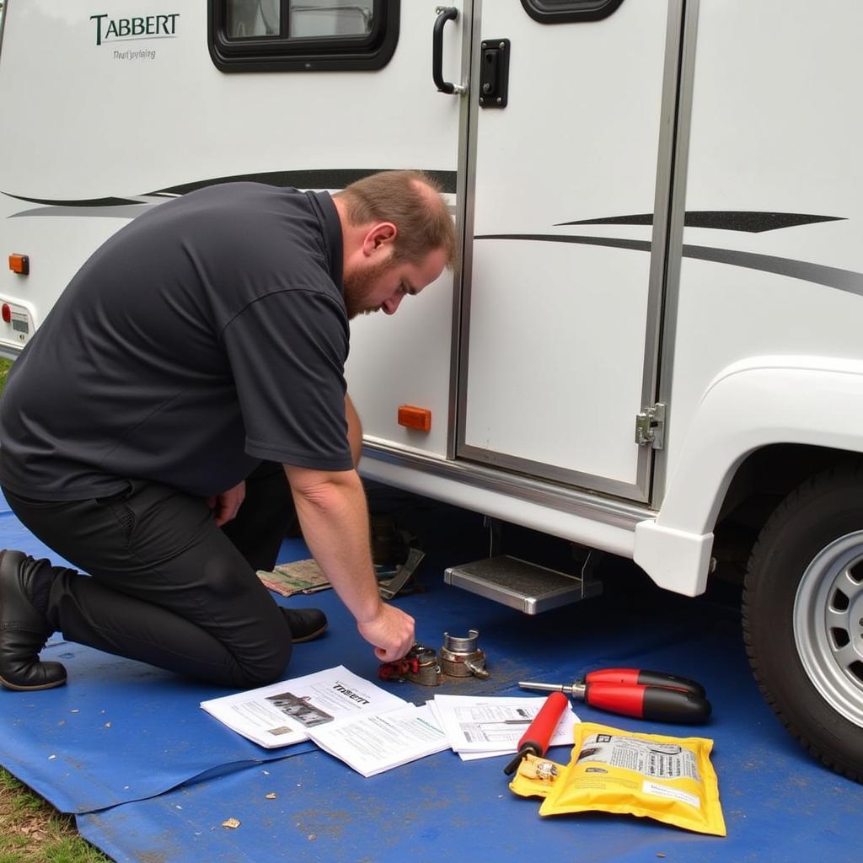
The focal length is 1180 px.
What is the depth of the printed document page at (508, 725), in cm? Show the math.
Edges: (434, 717), (579, 720)
Physical size across the line of sight ~ 36.4 cm
Size in the image = sqrt((579 - 434)**2 + (720 - 717)**2) = 145 px
Depth = focal length * physical size / size in the image = 1180 * 36.4 / 145 = 296.2 cm
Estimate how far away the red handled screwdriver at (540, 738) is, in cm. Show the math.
Edges: (555, 692), (512, 775)
Physical size across the line of sight ~ 22.2 cm
Size in the image = sqrt((555 - 512)**2 + (775 - 692)**2) = 93 px
Depth = focal length * physical size / size in the image = 1180 * 22.2 / 93 = 281.7 cm
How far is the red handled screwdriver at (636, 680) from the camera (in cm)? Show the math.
Edges: (585, 675), (703, 688)
Physical size across the line of sight ~ 30.8 cm
Size in the image = sqrt((703 - 585)**2 + (688 - 675)**2) = 119 px
Depth = focal length * physical size / size in the image = 1180 * 30.8 / 119 = 305.4 cm
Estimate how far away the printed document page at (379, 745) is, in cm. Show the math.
Edges: (322, 749), (437, 720)
Physical size across the line of sight ~ 28.8 cm
Size in the image = sqrt((437 - 322)**2 + (749 - 720)**2) = 119 px
Depth = focal length * physical size / size in the image = 1180 * 28.8 / 119 = 285.6 cm
